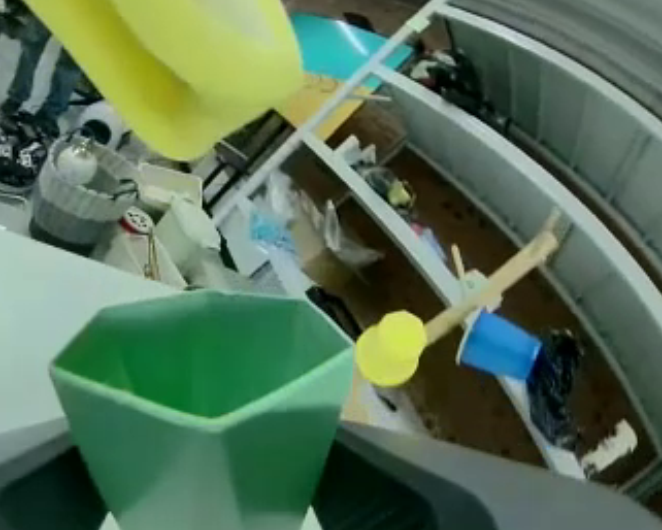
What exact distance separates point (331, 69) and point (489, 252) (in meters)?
1.284

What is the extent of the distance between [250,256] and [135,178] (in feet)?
3.297

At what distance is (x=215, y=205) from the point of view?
2.216 meters

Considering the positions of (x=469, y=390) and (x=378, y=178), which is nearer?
(x=378, y=178)

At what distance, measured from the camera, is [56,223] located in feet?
2.633

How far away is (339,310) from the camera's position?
1.332m

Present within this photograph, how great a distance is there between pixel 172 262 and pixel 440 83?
131.2 centimetres

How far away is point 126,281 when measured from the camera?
233mm

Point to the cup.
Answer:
(205, 446)

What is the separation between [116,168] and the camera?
1098 millimetres

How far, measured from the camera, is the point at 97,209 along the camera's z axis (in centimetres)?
85.2

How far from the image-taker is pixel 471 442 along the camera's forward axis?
133.5 centimetres

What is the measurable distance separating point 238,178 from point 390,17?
5.908ft

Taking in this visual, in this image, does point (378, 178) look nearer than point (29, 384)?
No

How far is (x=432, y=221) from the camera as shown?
5.600 feet

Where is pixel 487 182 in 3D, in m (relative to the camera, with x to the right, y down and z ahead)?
(0.656, -0.329, 1.301)

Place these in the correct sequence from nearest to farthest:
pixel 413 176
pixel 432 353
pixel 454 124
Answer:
1. pixel 454 124
2. pixel 432 353
3. pixel 413 176

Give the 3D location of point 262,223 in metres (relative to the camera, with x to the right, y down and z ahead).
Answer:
(-0.276, -0.174, 1.274)
